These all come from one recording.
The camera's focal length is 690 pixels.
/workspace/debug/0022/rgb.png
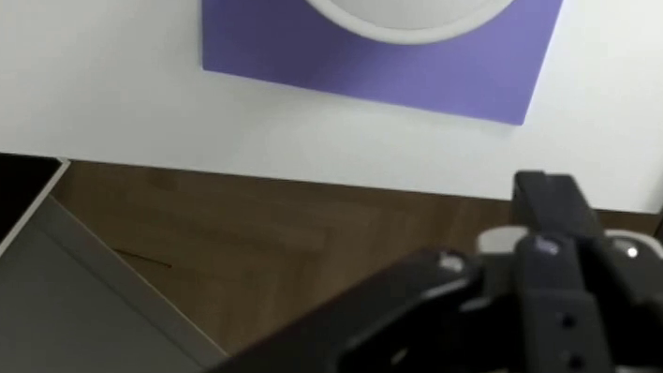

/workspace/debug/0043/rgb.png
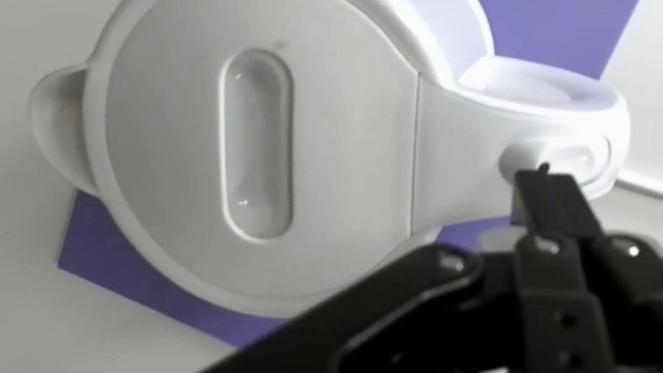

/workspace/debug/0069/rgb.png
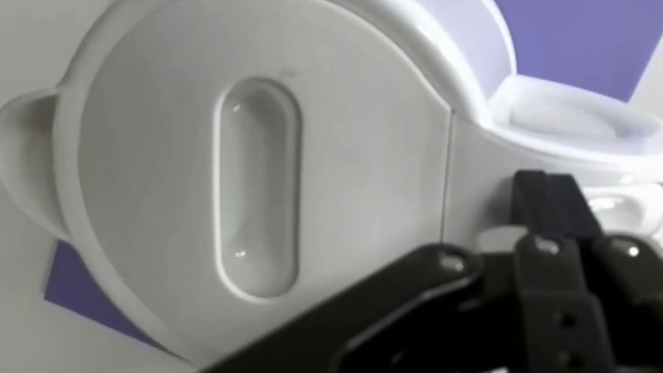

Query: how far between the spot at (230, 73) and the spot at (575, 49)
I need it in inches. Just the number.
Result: 8.2
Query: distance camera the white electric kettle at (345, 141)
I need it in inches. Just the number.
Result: 6.9
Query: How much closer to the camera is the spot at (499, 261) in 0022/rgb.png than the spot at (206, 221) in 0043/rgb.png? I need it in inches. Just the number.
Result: 4.0
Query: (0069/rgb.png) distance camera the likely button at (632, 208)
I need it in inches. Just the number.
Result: 6.9
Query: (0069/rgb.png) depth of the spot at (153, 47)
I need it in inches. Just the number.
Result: 7.1
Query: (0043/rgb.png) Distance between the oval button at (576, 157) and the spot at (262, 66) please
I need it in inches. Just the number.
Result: 4.0
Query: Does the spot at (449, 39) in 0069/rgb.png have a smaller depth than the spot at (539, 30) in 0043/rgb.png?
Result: Yes
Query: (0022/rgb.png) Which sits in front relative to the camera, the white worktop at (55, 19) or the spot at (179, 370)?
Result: white worktop at (55, 19)
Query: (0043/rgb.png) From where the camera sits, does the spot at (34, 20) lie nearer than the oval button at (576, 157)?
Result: No
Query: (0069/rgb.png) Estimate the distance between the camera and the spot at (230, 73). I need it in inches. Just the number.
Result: 6.9
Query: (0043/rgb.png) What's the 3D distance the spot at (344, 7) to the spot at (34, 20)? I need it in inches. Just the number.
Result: 11.5
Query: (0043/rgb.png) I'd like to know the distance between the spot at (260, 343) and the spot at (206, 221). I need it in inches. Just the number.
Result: 5.2
